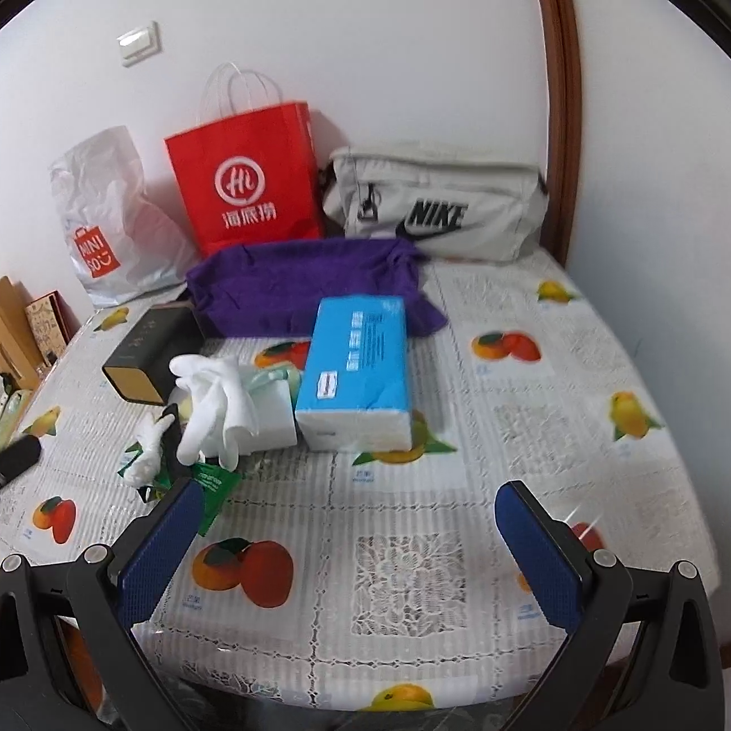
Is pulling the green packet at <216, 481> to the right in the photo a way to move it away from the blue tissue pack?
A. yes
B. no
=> B.
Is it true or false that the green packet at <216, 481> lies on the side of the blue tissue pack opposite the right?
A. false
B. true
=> B.
